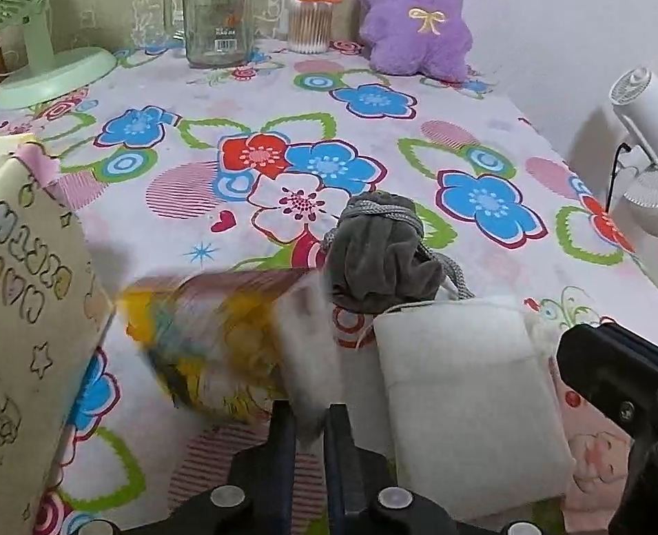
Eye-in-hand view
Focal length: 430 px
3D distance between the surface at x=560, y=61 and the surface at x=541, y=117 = 11.7 cm
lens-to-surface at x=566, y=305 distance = 21.9 cm
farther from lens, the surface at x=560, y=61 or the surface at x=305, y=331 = the surface at x=560, y=61
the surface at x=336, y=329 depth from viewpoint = 19.3 cm
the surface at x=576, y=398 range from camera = 16.4 cm
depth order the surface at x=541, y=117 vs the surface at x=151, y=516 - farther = the surface at x=541, y=117
